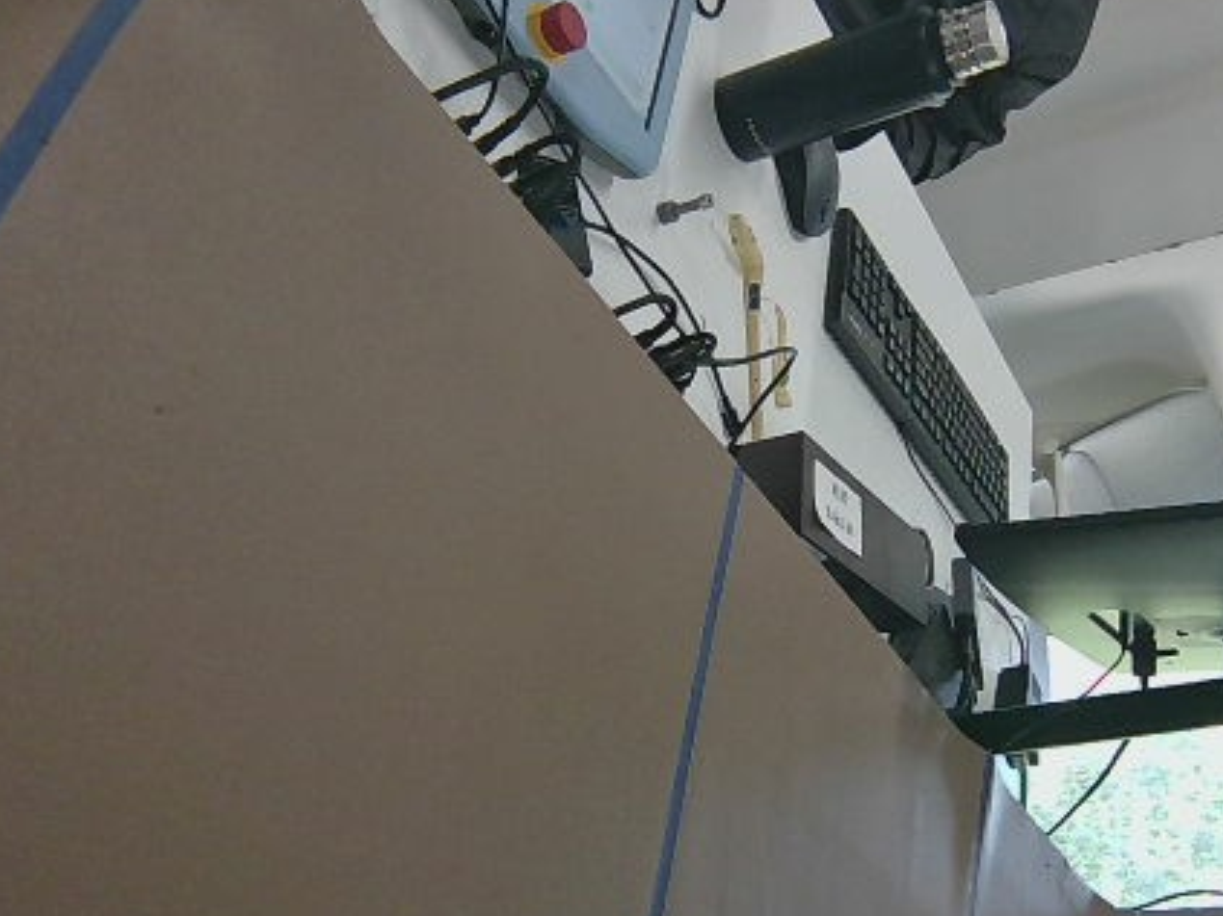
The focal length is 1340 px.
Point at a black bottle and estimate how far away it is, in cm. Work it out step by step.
Pixel: (860, 79)
Endpoints: (720, 126), (1005, 31)
Size in the image = √((1005 − 720)² + (126 − 31)²) = 300 px
Real size ≈ 23.2 cm
Distance = focal length × real size ÷ size in the image = 1340 × 23.2 ÷ 300 = 103.6 cm
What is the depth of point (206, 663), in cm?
43.0
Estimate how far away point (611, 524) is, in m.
0.651
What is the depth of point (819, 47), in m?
1.042
